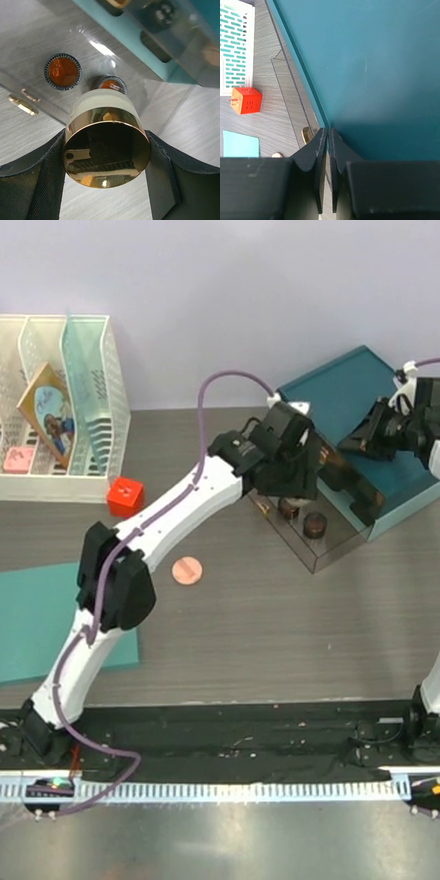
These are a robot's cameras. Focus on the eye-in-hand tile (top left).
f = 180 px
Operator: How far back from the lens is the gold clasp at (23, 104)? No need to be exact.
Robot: About 23 centimetres from the camera.
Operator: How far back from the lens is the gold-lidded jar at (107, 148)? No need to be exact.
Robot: About 11 centimetres from the camera.
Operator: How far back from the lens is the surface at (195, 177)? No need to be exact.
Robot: About 6 centimetres from the camera.
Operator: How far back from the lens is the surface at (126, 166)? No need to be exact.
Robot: About 12 centimetres from the camera.
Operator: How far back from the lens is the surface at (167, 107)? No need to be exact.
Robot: About 33 centimetres from the camera.
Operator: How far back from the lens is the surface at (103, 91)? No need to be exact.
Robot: About 14 centimetres from the camera.
